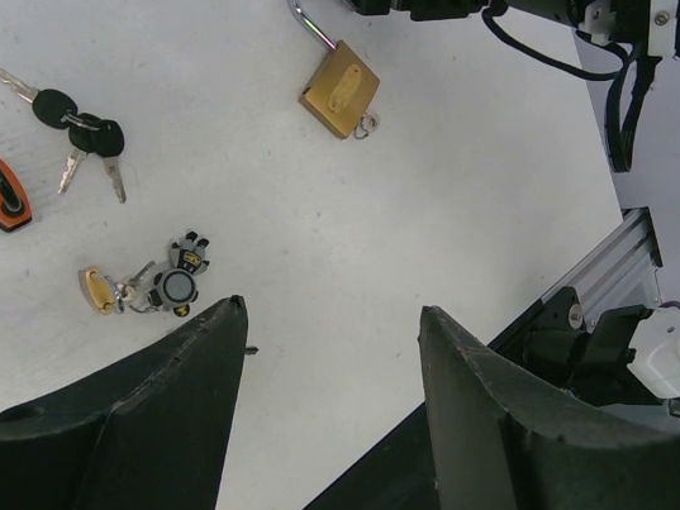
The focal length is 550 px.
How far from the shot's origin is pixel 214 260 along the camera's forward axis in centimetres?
40.4

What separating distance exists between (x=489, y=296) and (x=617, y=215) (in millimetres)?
275

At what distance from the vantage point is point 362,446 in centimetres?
47.9

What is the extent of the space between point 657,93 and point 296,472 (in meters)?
0.621

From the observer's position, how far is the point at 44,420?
7.1cm

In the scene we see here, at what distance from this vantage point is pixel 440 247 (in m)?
0.533

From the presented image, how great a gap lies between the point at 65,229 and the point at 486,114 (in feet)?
1.375

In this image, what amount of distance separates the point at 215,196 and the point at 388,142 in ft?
0.569

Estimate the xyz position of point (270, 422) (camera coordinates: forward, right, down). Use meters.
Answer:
(0.428, -0.054, 0.130)

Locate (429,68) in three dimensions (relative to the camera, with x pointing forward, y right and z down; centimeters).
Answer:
(52.7, 8.7, -18.0)

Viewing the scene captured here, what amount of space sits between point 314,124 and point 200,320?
1.144ft

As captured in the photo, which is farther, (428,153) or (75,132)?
(428,153)

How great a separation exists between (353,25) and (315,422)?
34.0cm

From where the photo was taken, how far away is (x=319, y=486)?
1.485 feet

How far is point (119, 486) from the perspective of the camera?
0.073 metres

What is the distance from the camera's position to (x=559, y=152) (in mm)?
646

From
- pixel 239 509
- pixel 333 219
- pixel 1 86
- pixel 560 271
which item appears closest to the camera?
pixel 1 86

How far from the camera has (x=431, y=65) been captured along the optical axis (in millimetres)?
528

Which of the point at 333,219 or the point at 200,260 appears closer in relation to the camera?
the point at 200,260

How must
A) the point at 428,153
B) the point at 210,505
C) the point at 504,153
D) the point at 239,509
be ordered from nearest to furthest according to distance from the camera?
1. the point at 210,505
2. the point at 239,509
3. the point at 428,153
4. the point at 504,153

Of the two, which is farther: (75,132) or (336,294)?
(336,294)

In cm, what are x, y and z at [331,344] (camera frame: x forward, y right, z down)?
(46.0, -0.7, 7.5)

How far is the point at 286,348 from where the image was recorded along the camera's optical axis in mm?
437
